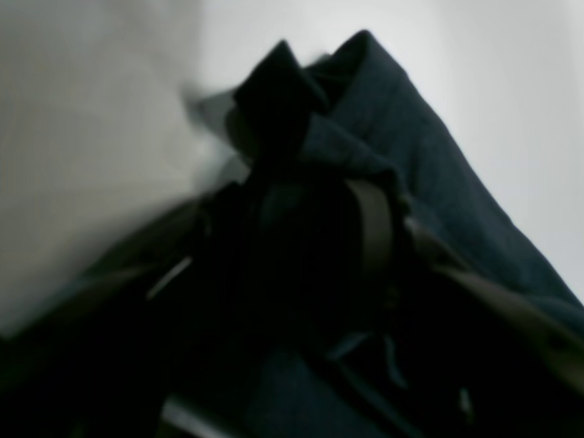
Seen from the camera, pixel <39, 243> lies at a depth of 0.10 metres.
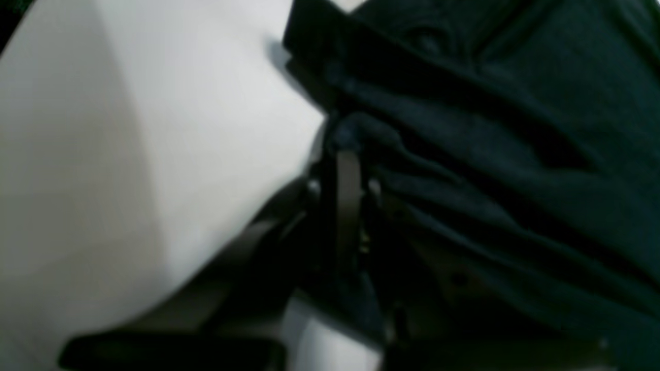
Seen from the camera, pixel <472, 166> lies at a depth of 0.13 metres.
